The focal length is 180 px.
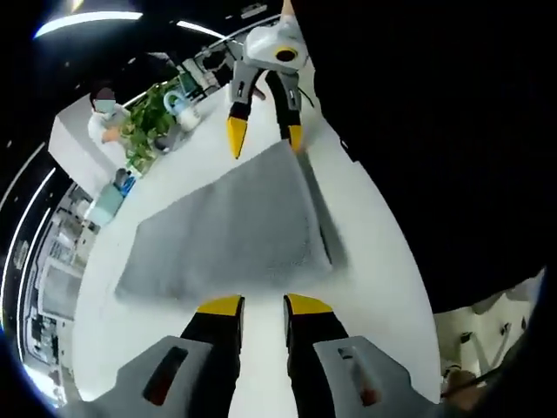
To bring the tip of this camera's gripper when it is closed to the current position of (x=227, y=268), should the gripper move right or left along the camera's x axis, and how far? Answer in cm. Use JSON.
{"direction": "left", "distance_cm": 4.1}

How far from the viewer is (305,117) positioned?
30.0 centimetres

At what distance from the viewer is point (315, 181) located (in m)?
0.20

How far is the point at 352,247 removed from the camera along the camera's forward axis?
0.14 meters

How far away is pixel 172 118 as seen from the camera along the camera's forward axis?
589 mm

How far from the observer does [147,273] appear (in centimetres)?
23.5

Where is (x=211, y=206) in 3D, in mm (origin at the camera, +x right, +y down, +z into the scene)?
(-82, -7, 248)

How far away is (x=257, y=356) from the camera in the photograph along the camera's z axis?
11.6 centimetres

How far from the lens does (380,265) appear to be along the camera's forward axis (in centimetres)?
11.9

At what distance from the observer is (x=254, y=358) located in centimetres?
11.5

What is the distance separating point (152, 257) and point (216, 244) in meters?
0.14

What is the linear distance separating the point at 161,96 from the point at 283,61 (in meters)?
0.66

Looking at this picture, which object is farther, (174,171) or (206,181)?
(174,171)

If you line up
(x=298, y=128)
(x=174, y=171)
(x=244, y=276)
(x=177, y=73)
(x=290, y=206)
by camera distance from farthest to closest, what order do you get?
(x=177, y=73) → (x=174, y=171) → (x=298, y=128) → (x=290, y=206) → (x=244, y=276)

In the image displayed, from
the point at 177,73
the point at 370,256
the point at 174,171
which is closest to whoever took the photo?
the point at 370,256

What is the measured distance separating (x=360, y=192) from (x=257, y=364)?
0.18 meters

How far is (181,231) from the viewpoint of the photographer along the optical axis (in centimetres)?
25.1

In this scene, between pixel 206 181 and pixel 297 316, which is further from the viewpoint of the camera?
pixel 206 181

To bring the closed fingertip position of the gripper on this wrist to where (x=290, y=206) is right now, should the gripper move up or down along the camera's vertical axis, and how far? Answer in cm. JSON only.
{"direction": "up", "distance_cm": 5.5}

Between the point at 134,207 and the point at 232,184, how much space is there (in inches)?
18.00

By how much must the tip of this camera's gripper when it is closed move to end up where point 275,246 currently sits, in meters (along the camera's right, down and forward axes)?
(0.007, -0.019, 0.045)

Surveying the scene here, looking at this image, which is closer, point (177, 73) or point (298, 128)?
point (298, 128)

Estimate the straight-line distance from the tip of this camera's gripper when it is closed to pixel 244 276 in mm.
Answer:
47

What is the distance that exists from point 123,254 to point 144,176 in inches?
18.61

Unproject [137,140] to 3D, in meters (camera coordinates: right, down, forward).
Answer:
(-0.568, -0.303, 0.591)

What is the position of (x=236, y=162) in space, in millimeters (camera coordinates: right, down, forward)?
(-59, -85, 307)

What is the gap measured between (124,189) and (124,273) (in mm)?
632
